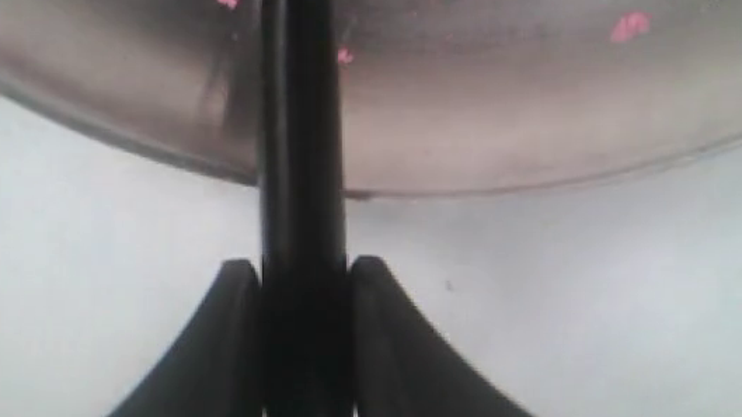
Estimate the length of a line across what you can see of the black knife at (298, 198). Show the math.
Actual span ≈ 1.4 cm
Edge pixels: (261, 199), (343, 197)
Apparent span = √((343 - 261)² + (199 - 197)²) = 82 px
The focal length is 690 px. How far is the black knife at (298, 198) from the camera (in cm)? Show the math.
Depth = focal length × actual span / apparent span = 690 × 1.4 / 82 = 11.8 cm
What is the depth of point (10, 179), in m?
0.153
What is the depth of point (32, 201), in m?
0.156
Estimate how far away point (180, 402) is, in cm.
7.9
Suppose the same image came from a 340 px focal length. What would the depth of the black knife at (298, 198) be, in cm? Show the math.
Depth = focal length × actual span / apparent span = 340 × 1.4 / 82 = 5.8 cm
